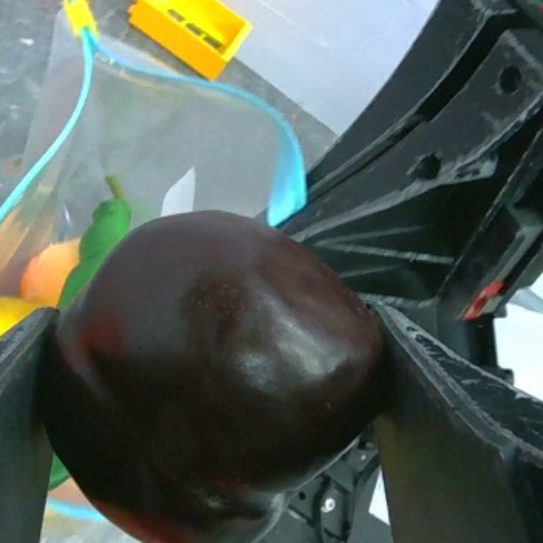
> Any idea how wide the dark eggplant at pixel [212, 385] is?
about 60 millimeters
